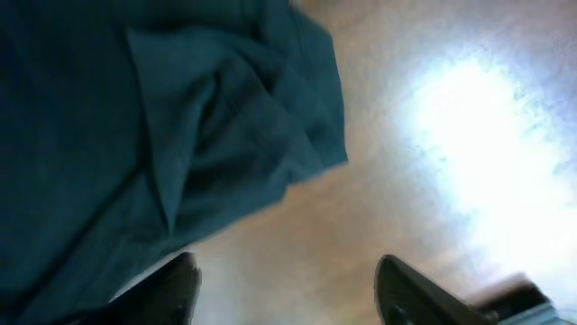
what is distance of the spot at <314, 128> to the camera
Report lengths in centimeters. The spot at <314, 128> sits about 19.3cm away.
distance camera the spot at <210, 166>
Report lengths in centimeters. Maybe 19.7cm.
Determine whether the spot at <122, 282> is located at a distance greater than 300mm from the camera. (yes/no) no
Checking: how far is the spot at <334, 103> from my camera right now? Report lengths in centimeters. 19.1cm from the camera.
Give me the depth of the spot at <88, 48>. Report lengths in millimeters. Maybe 169mm.
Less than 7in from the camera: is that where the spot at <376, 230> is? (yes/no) no
